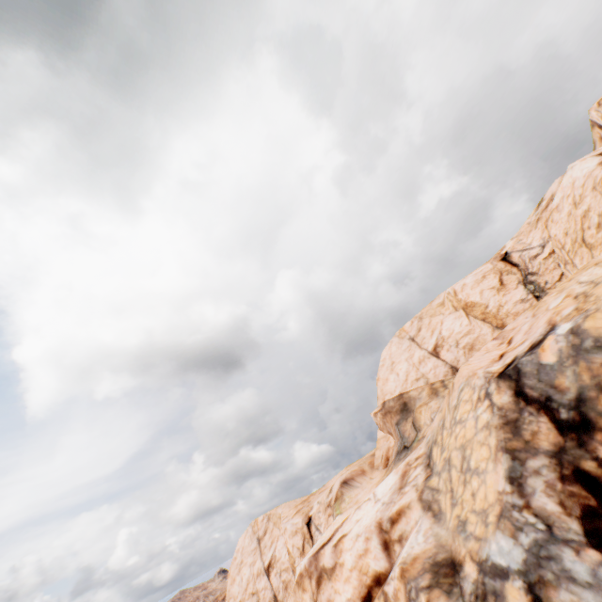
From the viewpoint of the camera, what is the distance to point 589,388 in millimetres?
10266

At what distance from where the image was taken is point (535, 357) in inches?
456

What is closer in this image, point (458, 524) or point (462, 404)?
point (458, 524)

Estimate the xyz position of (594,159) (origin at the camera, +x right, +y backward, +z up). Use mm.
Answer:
(15594, -15969, 7510)

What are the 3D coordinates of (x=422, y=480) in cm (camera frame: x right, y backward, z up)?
(602, -1488, -886)

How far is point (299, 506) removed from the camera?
42062 millimetres

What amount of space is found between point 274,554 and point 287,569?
4.44 m

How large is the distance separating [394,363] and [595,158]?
29648mm

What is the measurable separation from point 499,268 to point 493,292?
2.38 metres

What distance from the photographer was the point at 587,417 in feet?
33.3

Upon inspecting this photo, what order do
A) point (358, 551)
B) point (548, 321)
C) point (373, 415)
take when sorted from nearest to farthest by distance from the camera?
1. point (548, 321)
2. point (358, 551)
3. point (373, 415)

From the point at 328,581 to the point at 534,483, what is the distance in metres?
11.5

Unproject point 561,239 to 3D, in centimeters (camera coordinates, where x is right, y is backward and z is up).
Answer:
(1599, -1850, 379)

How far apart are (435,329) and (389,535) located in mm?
27508

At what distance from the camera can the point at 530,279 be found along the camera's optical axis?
26.0 metres

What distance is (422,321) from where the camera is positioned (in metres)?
40.4

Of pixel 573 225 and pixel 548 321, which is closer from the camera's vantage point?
pixel 548 321

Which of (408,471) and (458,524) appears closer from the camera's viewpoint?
(458,524)

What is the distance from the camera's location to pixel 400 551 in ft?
44.8

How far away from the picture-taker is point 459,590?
10375 millimetres

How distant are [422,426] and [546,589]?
2201 centimetres

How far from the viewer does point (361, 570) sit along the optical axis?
14352 millimetres

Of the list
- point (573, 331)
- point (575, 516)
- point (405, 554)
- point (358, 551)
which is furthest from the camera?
point (358, 551)
